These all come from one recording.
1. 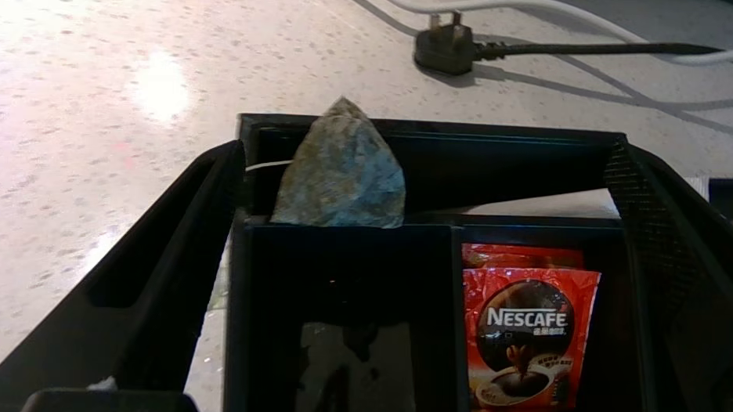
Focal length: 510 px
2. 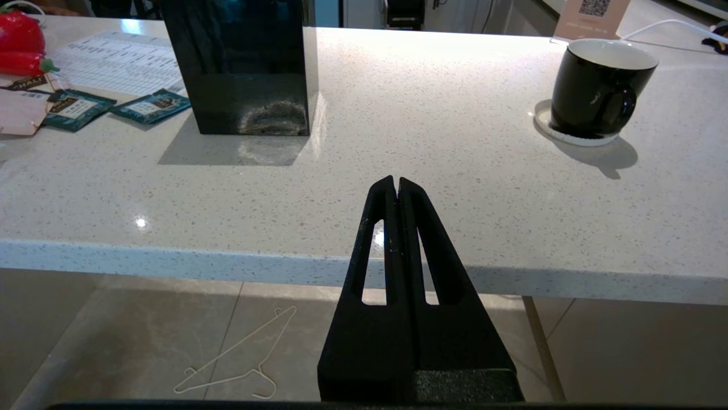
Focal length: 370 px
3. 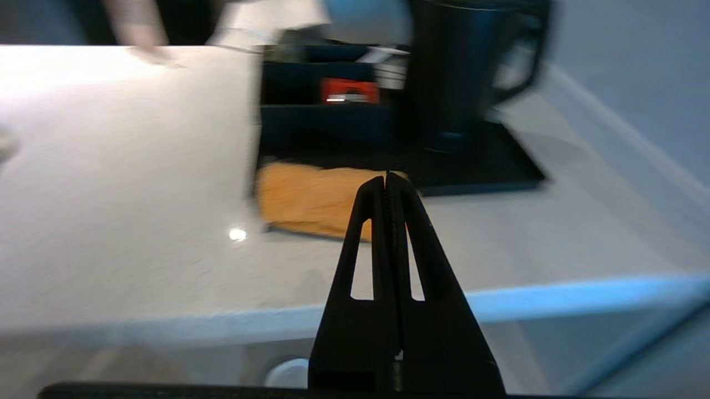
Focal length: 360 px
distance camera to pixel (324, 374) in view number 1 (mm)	236
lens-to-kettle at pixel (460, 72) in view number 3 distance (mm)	380
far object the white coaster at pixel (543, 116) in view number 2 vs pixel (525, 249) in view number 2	white coaster at pixel (543, 116) in view number 2
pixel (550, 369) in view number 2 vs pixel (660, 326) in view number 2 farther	pixel (550, 369) in view number 2
